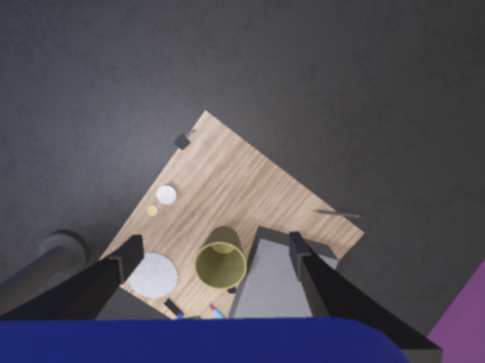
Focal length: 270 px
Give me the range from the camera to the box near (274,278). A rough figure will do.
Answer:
0.47 m
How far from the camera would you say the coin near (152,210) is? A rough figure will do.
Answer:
0.51 m
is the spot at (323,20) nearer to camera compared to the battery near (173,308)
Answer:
Yes
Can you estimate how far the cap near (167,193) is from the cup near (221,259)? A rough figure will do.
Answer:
0.16 m
